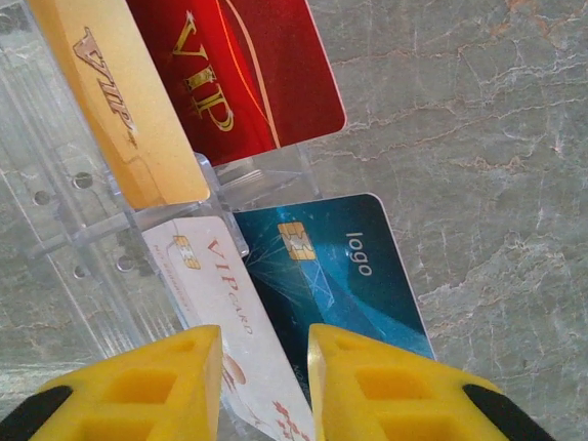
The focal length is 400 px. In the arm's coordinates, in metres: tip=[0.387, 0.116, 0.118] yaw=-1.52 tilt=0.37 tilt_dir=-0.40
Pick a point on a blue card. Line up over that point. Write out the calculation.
Blue card: at (323, 262)
Where the gripper would land: (254, 312)
Error right in the picture ≈ 0.016 m
Error up in the picture ≈ 0.016 m
Picture right, in the arm's axes = (cos(yaw), sin(yaw)) = (cos(-1.52), sin(-1.52)) = (0.051, -0.999)
Picture up, in the arm's axes = (-sin(yaw), cos(yaw)) = (0.999, 0.051)
Move = error right · picture right + error up · picture up = 0.016 · (0.051, -0.999) + 0.016 · (0.999, 0.051) = (0.017, -0.015) m
Target = tip + move = (0.387, 0.116) + (0.017, -0.015) = (0.404, 0.101) m
Length of the move = √(0.017² + (-0.015)²) = 0.023 m
Lined up before the move (within 0.02 m)? 0.023 ≥ 0.02, so no
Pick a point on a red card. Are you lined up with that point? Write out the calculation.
Red card: at (238, 114)
Where the gripper would land: (254, 312)
Error right in the picture ≈ -0.004 m
Error up in the picture ≈ 0.053 m
Picture right, in the arm's axes = (cos(yaw), sin(yaw)) = (cos(-1.52), sin(-1.52)) = (0.051, -0.999)
Picture up, in the arm's axes = (-sin(yaw), cos(yaw)) = (0.999, 0.051)
Move = error right · picture right + error up · picture up = -0.004 · (0.051, -0.999) + 0.053 · (0.999, 0.051) = (0.053, 0.007) m
Target = tip + move = (0.387, 0.116) + (0.053, 0.007) = (0.440, 0.123) m
Length of the move = √(0.053² + 0.007²) = 0.053 m
Lined up (within 0.02 m)? 0.053 ≥ 0.02, so no
